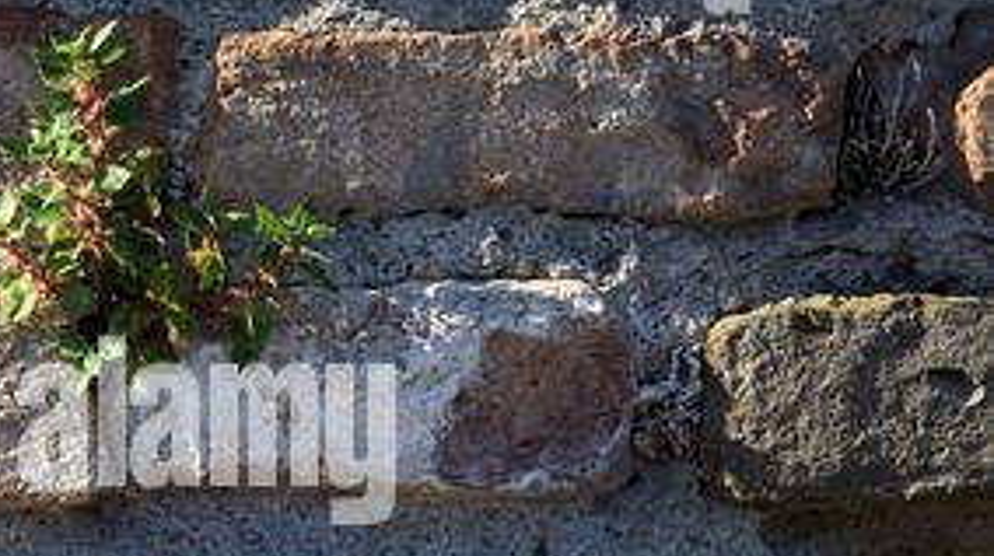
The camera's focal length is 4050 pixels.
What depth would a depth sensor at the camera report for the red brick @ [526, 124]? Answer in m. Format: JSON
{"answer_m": 1.27}
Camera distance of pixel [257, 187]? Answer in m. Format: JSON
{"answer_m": 1.28}
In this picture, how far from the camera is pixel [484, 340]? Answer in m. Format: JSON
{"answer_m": 1.26}
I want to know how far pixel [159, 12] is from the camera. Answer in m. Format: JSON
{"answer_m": 1.28}
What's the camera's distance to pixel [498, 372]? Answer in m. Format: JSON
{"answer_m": 1.26}
